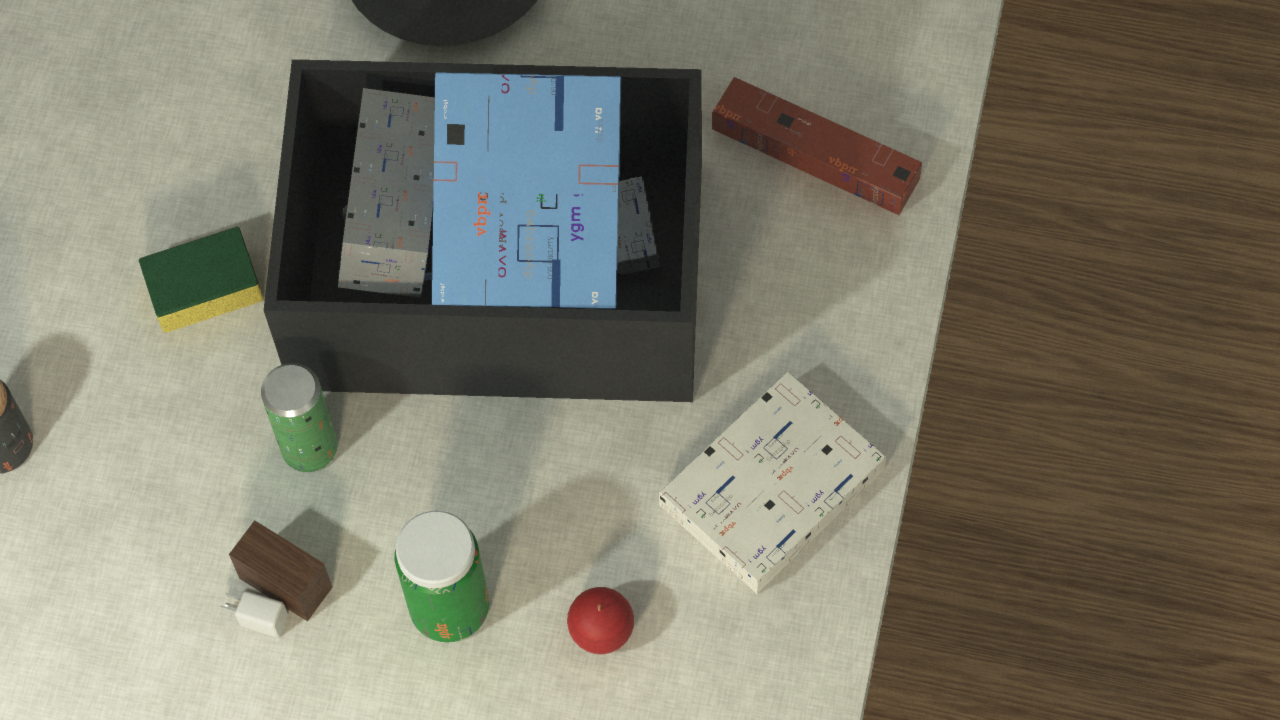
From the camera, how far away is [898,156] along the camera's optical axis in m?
2.657

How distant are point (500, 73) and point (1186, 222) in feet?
3.681

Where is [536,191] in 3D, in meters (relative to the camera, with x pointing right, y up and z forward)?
(-0.091, 0.149, 2.439)

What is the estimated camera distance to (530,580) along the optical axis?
2517 mm

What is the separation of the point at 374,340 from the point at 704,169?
39.9cm

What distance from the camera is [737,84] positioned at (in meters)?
2.696

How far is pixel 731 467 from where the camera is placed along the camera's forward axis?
8.286 feet

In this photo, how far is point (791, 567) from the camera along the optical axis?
8.257ft

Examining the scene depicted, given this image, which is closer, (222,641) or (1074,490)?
(222,641)

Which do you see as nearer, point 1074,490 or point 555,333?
point 555,333

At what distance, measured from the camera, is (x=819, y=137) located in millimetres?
2668

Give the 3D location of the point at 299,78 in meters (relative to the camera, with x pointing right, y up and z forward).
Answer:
(-0.315, 0.260, 2.553)

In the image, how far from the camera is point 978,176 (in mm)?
3375

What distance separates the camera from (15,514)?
100.68 inches

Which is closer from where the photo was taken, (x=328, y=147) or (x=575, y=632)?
(x=575, y=632)

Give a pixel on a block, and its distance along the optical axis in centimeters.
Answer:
(281, 570), 246.1 centimeters

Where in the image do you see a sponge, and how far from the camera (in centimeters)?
(200, 279), 261.2 centimeters

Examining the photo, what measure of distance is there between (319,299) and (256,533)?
0.272m

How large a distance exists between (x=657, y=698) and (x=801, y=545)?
0.192 meters
